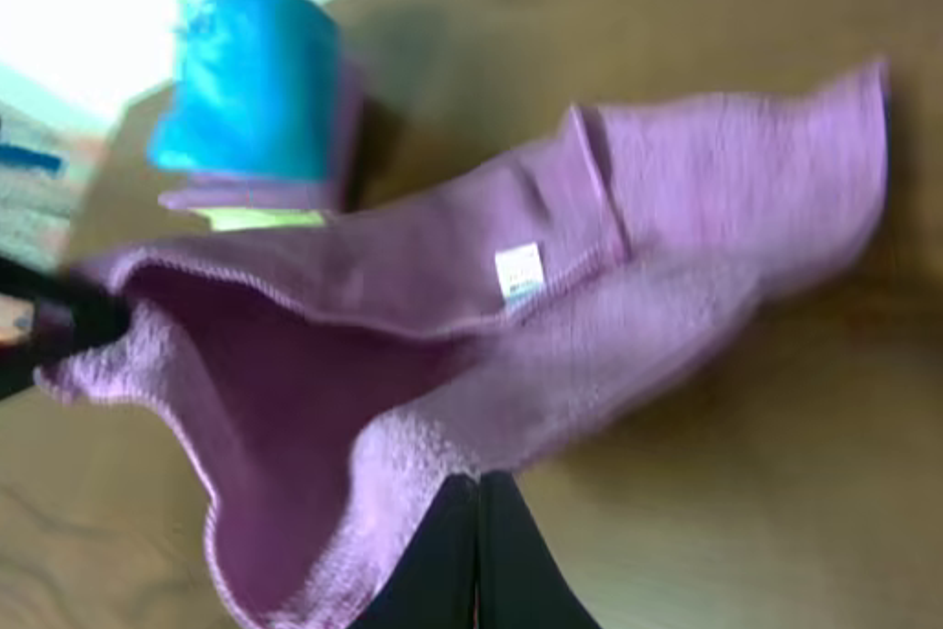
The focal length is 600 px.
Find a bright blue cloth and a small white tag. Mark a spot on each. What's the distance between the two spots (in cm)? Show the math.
Bright blue cloth: pixel (246, 127), depth ≈ 39.3 cm
Small white tag: pixel (520, 261), depth ≈ 29.2 cm
Gap across the image ≈ 19.8 cm
Depth gap = 39.3 - 29.2 = 10.1 cm
Distance = sqrt(gap across the image^2 + depth gap^2) = sqrt(19.8^2 + 10.1^2) = 22.2 cm
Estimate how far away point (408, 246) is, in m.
0.303
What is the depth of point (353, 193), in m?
0.431
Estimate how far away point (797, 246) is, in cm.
22.9
